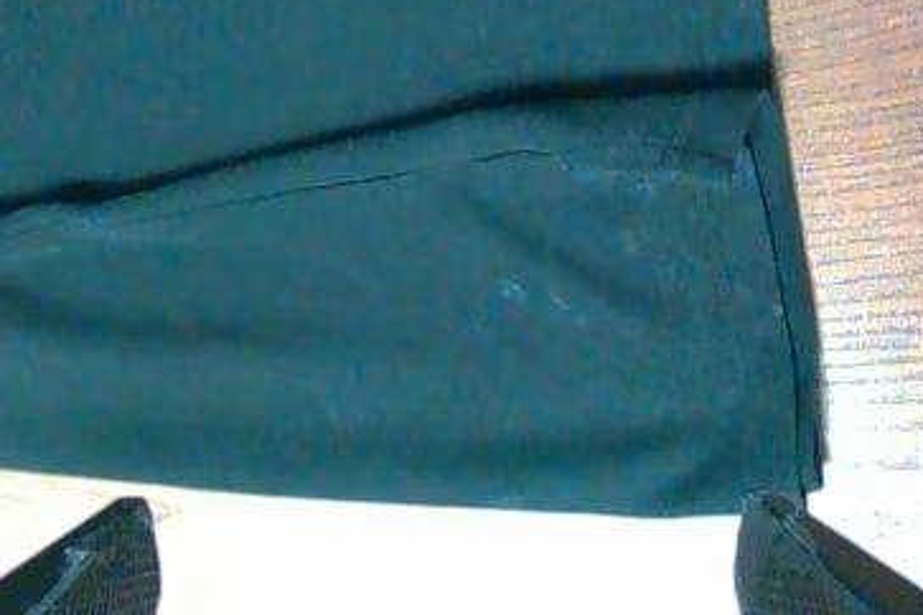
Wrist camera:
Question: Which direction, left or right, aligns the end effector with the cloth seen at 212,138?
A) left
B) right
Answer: A) left

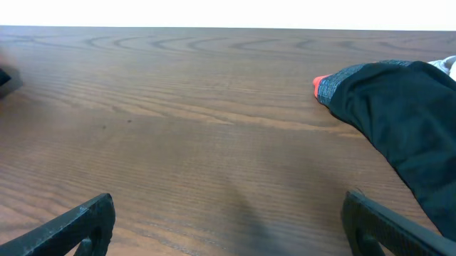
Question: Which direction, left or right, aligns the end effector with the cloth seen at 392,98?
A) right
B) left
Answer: A) right

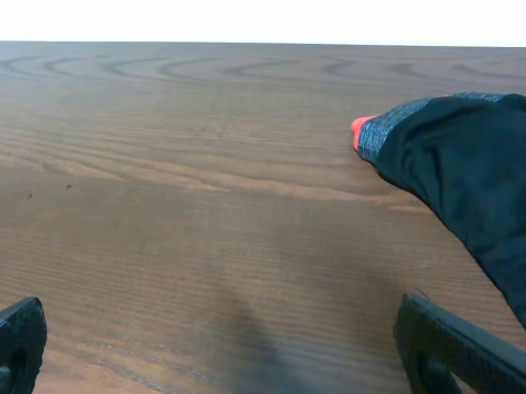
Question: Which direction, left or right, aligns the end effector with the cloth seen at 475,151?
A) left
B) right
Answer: B) right

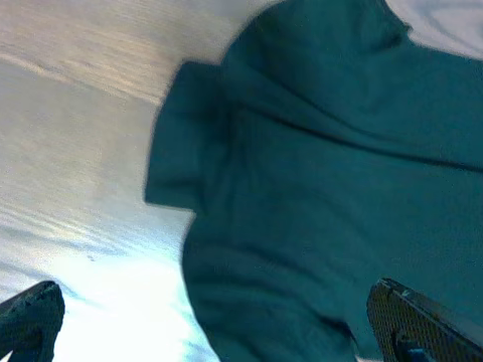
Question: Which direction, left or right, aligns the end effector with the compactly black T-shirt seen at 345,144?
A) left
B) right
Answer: B) right

